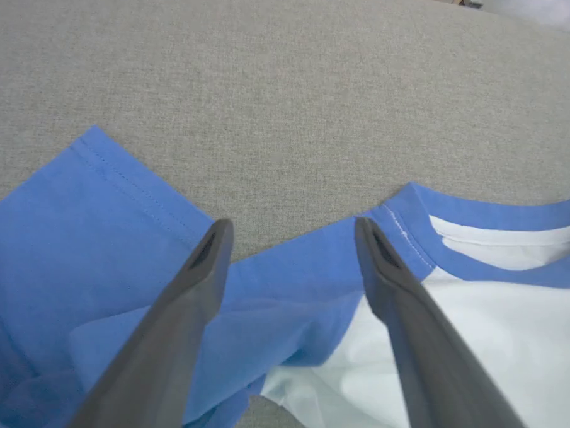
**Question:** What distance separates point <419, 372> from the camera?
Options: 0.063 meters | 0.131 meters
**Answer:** 0.063 meters

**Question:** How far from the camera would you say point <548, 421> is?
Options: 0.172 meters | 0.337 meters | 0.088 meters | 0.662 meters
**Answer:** 0.172 meters

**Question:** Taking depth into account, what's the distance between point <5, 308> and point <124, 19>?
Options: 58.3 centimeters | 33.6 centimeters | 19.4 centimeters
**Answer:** 19.4 centimeters

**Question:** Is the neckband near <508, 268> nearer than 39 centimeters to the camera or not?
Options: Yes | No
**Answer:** Yes

